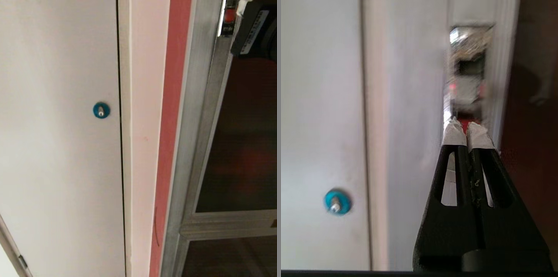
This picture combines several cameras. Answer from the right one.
Looking through the camera, the spot at (322,257) is about 19.6 in away.
In terms of distance to the camera, between the spot at (400,164) and the spot at (346,215) the larger belongs to the spot at (346,215).
Straight-line distance, the spot at (346,215) to the spot at (349,81): 9.4 in.
The spot at (386,68) appears at a camera distance of 13.7 in.
In the real scene, the spot at (400,164) and the spot at (384,62) are separated by 5.9 in, point to point.
From where the picture was taken, the spot at (349,81) is about 15.4 in away.
